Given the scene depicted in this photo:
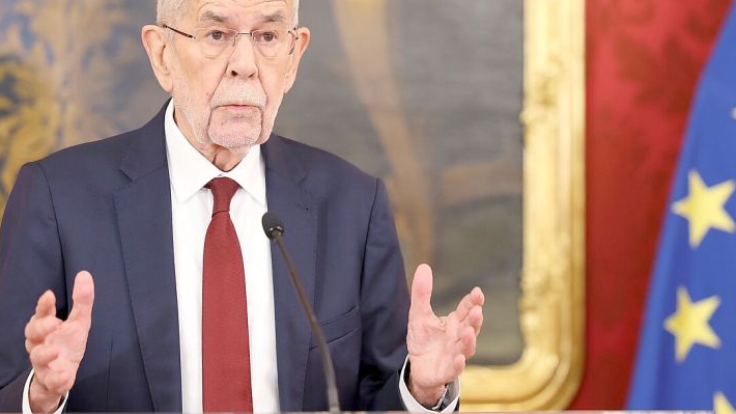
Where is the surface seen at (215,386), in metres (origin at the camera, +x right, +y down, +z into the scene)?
(-0.25, 0.29, 3.78)

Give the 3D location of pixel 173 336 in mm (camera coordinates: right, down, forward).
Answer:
(-324, 216, 3854)

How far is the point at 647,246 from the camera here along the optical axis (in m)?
5.90

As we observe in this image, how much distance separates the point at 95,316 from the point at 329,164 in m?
0.75

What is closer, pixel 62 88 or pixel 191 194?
pixel 191 194

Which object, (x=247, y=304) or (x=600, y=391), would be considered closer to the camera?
(x=247, y=304)

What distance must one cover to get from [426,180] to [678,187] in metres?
0.79

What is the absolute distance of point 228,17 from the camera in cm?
401

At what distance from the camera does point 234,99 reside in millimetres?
4013

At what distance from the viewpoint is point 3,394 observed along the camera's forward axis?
138 inches

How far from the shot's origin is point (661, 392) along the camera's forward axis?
17.3 ft

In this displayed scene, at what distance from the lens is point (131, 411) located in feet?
12.6

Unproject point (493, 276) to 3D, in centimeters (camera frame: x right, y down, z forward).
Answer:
(32, 18, 584)

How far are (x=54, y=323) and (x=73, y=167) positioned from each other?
1.16 metres

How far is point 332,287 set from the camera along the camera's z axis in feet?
13.5

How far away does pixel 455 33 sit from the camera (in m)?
5.85

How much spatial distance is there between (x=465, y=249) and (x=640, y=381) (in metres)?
0.74

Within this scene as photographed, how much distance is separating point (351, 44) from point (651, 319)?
1092 mm

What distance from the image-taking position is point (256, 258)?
4.07 metres

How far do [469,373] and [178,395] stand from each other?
6.71 ft

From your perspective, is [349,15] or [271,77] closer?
[271,77]
